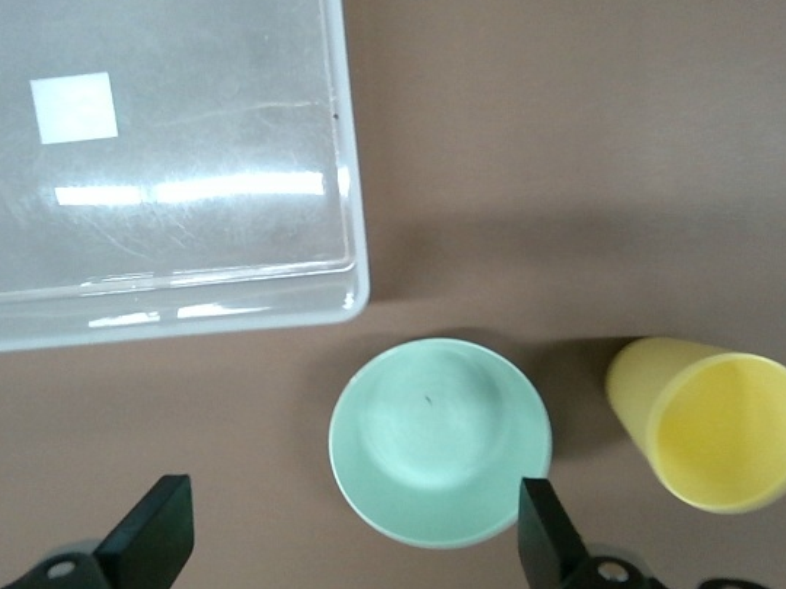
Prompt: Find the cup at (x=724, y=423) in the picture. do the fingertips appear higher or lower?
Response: lower

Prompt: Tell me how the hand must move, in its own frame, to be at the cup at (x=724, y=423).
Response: right by 19.6 centimeters, then down by 2.1 centimeters, then forward by 14.6 centimeters

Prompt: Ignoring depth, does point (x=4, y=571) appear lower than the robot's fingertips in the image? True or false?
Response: true

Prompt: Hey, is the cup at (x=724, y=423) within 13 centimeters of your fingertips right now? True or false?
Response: false

